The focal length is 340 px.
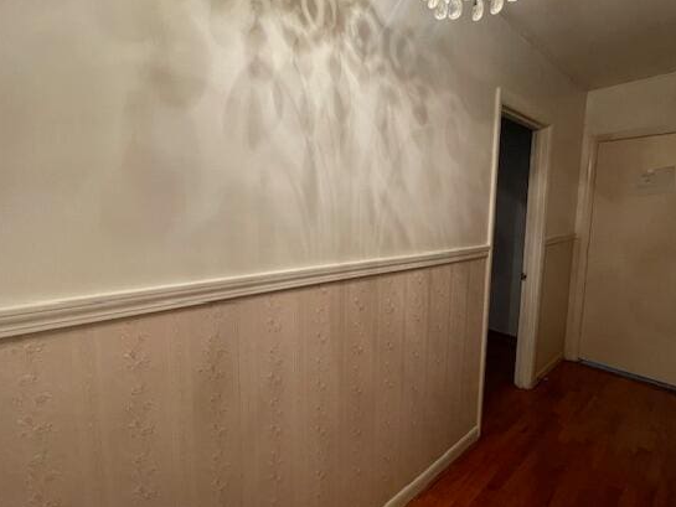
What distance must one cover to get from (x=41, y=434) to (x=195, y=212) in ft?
1.79

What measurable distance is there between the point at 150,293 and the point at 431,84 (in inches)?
50.1

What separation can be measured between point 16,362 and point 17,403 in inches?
3.2

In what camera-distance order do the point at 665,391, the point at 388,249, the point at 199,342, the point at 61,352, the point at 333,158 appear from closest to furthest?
the point at 61,352, the point at 199,342, the point at 333,158, the point at 388,249, the point at 665,391

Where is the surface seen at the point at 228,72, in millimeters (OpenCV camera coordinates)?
(-273, -457, 867)

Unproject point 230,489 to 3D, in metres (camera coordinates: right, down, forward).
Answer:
(-0.31, 0.68, 0.99)

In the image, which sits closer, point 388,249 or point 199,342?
point 199,342

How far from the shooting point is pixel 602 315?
2.75 meters

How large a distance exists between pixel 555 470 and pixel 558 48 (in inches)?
94.1

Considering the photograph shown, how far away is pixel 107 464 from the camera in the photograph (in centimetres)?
79

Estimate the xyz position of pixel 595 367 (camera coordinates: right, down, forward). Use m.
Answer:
(2.21, 0.97, 2.82)

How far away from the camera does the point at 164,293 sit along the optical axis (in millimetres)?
803

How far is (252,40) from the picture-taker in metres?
0.90

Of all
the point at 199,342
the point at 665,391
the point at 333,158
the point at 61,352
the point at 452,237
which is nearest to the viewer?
the point at 61,352

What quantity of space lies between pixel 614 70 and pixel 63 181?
3151mm

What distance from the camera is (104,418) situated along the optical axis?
2.54 ft

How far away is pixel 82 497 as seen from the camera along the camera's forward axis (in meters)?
0.77

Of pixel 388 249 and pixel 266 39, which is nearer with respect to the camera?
pixel 266 39

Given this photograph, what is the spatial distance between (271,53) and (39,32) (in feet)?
1.60

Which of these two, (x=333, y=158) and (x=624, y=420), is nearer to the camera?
(x=333, y=158)

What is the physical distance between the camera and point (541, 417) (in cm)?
219

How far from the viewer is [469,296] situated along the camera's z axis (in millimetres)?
1754

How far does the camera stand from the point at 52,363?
0.71 meters
